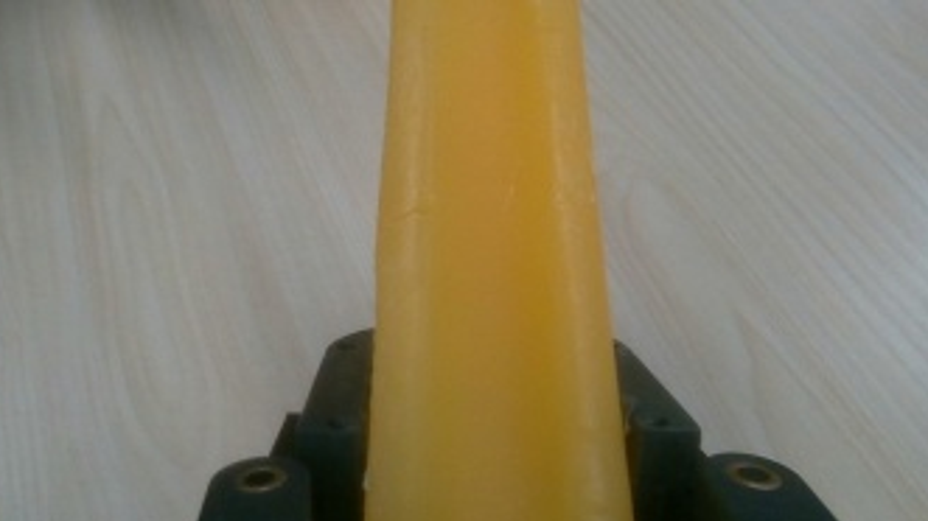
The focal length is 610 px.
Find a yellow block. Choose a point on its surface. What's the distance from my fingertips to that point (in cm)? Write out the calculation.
Where the fingertips would meet: pixel (464, 371), depth ≈ 11.2 cm
Yellow block: pixel (497, 508), depth ≈ 6.8 cm
Forward = object depth − fingertip depth = 6.8 − 11.2 = -4.4 cm
Right of the fingertips ≈ 0.0 cm
Down from the fingertips ≈ 1.3 cm
Straight-line distance = √(forward² + right² + down²) = √((-4.4)² + 0.0² + 1.3²) = 4.6 cm
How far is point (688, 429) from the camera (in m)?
0.07
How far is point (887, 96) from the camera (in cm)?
26.7
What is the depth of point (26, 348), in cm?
21.1
